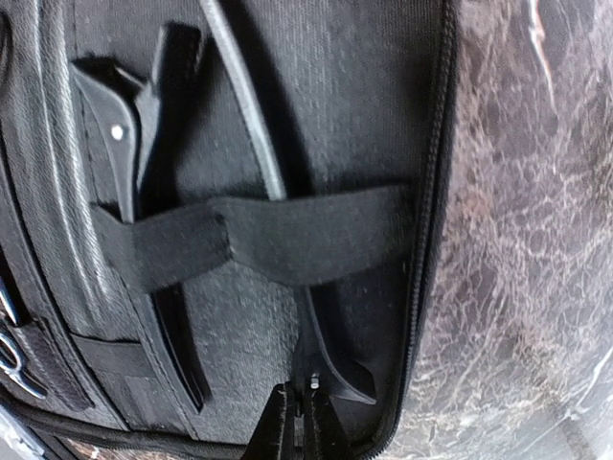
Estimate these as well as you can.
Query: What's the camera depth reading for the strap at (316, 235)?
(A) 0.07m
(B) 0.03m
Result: (A)
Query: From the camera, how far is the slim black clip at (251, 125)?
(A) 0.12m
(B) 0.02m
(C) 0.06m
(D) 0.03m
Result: (C)
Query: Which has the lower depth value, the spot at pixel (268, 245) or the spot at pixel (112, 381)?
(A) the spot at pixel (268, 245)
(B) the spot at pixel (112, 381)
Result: (A)
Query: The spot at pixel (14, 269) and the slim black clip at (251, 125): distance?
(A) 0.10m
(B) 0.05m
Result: (A)
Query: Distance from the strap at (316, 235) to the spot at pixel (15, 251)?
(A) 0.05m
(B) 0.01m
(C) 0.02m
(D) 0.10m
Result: (D)
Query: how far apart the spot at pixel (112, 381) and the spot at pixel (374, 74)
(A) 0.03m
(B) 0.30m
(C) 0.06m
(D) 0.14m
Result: (D)
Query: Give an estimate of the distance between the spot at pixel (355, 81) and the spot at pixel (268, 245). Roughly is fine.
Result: 0.04m
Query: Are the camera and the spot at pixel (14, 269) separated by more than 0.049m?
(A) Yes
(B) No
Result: (A)
